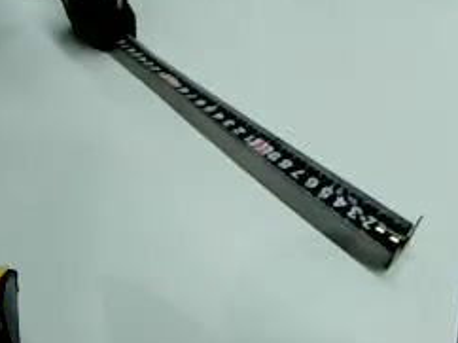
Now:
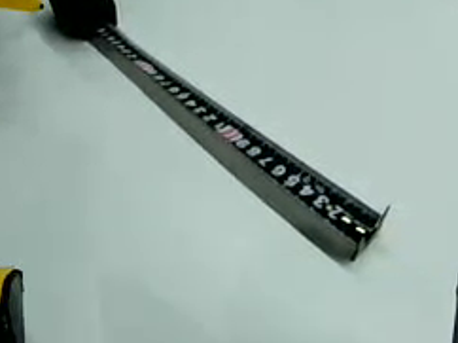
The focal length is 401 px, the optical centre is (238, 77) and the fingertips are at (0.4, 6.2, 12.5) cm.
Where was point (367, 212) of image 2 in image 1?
[400, 222]
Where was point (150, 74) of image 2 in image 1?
[175, 87]
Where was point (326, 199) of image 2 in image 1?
[359, 210]
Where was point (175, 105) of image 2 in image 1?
[202, 117]
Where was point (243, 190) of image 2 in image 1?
[274, 201]
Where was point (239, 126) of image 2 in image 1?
[269, 138]
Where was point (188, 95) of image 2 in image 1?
[215, 108]
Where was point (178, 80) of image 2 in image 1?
[204, 93]
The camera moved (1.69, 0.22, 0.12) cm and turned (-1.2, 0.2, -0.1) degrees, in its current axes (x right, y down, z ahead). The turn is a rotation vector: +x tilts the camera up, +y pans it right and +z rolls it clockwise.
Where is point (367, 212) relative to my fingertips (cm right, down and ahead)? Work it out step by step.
Match in image 1: (400, 222)
Lens distortion: too large to triangulate
Estimated depth ≈ 18.6 cm
Right of the camera ≈ 6.5 cm
Down from the camera ≈ 6.8 cm
From the fingertips = (right, down, depth) − fingertips = (6.5, 6.8, 18.6) − (0.4, 6.2, 12.5) = (6.1, 0.6, 6.1) cm
Between the fingers? no
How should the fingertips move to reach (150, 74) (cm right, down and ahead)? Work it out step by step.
Match in image 1: (175, 87)
Lens distortion: small
With the camera's turn undone = (175, 87) rotated by (1.2, -0.2, 0.1) degrees = (174, 78)
Parallax in x = 174 − 150 = 24 px
Pixels from centre = 174 − 238 = -64 px
Depth = (focal length × move right − pixels from centre × move ahead) ÷ parallax = (401 × 1.69 − (-64) × 0.12) ÷ 24 = (677.69 − (-7.68)) ÷ 24 = 685.37 ÷ 24 = 28.6 cm
Right of the camera = (x − centre x) × depth ÷ focal length = (150 − 238) × 28.6 ÷ 401 = -6.3 cm
Down from the camera = (y − centre y) × depth ÷ focal length = (74 − 77) × 28.6 ÷ 401 = -0.2 cm
From the fingertips = (right, down, depth) − fingertips = (-6.3, -0.2, 28.6) − (0.4, 6.2, 12.5) = (-6.7, -6.4, 16.1) cm
Between the fingers? no
